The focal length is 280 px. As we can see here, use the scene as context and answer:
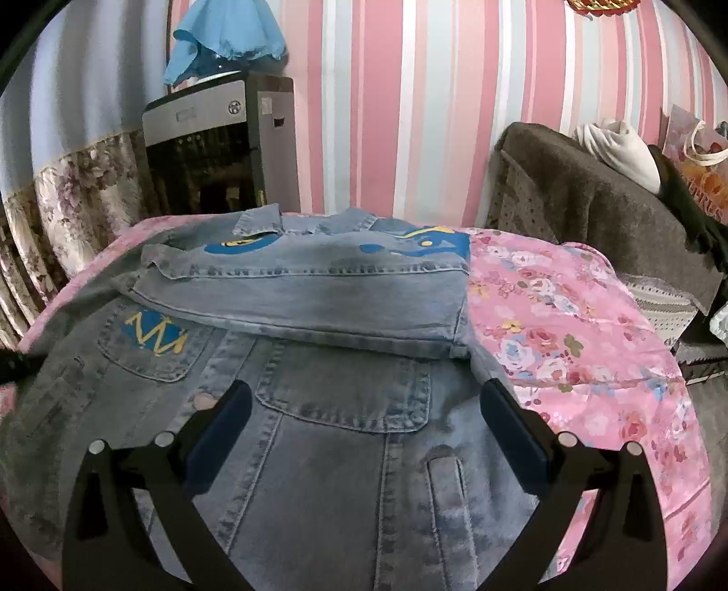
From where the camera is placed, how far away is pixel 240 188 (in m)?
0.637

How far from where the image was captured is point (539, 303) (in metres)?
0.282

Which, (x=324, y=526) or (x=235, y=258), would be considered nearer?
(x=324, y=526)

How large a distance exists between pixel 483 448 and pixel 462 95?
872 mm

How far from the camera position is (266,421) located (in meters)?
0.166

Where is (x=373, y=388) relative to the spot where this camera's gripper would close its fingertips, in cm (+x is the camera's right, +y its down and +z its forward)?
(0.6, 2.9, 6.9)

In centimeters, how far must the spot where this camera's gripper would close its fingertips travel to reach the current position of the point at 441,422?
8.2

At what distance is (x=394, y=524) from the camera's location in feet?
0.354

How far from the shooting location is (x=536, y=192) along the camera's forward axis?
50.9cm

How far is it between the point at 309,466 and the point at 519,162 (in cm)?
74.6

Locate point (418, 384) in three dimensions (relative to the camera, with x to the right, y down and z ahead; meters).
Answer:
(0.041, 0.064, 0.202)

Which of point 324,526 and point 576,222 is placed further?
point 576,222

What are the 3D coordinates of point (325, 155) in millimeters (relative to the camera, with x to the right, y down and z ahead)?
(-126, -466, 820)

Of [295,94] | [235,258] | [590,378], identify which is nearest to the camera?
[590,378]

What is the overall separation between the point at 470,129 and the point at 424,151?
167mm

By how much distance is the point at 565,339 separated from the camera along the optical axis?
0.235 metres

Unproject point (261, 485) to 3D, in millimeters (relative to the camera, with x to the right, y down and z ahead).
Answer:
(-57, 104, 123)

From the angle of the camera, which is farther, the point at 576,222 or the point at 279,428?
the point at 576,222

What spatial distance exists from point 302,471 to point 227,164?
672mm

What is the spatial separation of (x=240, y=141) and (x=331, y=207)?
0.457m

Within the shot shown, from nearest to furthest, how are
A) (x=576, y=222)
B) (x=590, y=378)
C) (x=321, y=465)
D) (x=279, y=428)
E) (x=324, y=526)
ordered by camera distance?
(x=324, y=526) → (x=321, y=465) → (x=279, y=428) → (x=590, y=378) → (x=576, y=222)

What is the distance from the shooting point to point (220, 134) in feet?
1.642

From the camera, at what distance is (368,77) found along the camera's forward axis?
0.636 meters

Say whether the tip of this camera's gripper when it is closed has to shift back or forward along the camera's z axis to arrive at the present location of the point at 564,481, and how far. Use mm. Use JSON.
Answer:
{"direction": "back", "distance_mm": 84}

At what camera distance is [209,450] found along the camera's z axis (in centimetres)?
6.5

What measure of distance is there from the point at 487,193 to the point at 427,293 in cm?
74.3

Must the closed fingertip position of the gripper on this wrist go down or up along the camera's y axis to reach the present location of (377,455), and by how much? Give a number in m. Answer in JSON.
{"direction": "down", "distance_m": 0.059}
